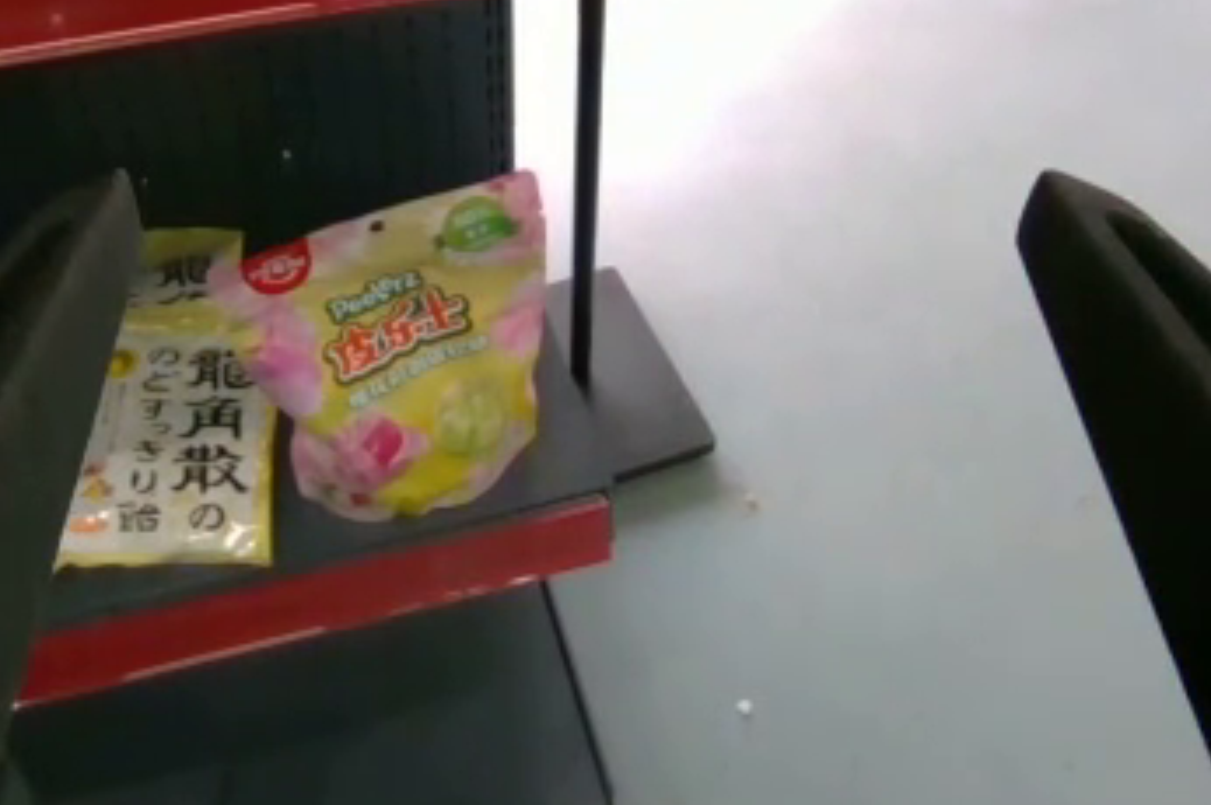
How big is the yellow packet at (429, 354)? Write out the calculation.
True size ≈ 15.8 cm
Edges: (274, 402), (542, 320)
Size in pixels = √((542 − 274)² + (402 − 320)²) = 280 px
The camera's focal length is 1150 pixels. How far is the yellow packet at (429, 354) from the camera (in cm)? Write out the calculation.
Depth = focal length × true size / size in pixels = 1150 × 15.8 / 280 = 64.9 cm
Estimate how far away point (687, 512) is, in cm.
141.7
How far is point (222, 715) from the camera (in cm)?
107.3
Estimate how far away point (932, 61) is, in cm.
207.9
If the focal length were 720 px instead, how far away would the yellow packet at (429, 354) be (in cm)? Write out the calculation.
Depth = focal length × true size / size in pixels = 720 × 15.8 / 280 = 40.6 cm
